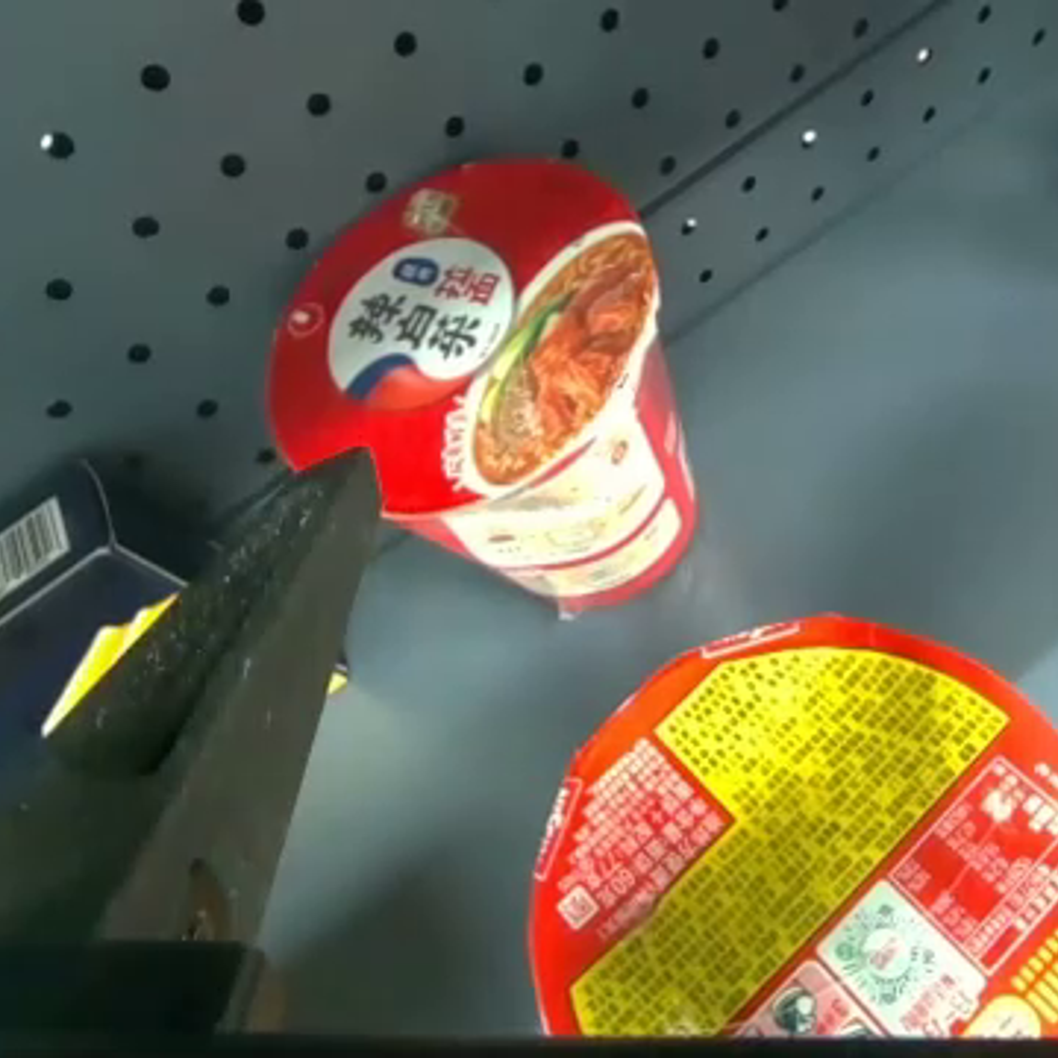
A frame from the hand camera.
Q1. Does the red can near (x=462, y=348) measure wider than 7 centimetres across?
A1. yes

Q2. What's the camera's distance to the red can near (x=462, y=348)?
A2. 23.2 centimetres

